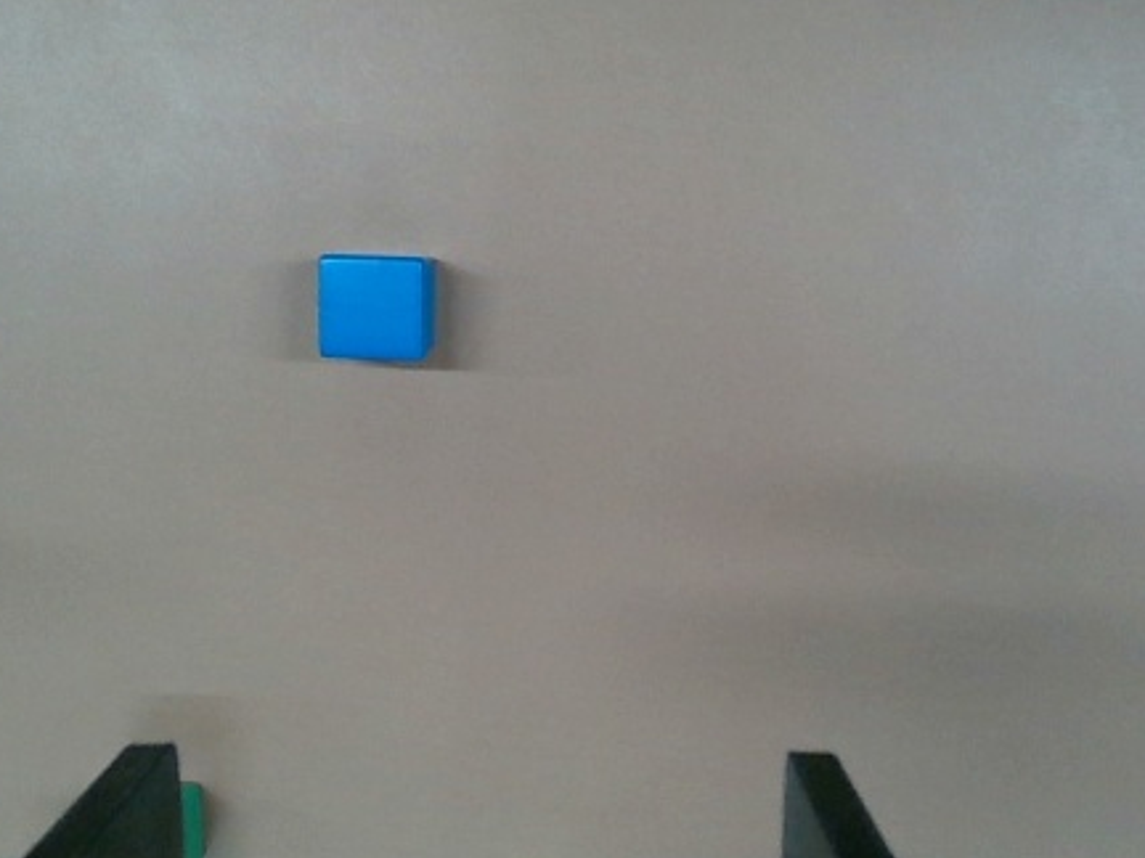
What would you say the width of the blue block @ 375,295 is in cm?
roughly 5.5 cm
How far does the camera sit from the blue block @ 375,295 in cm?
roughly 47.5 cm
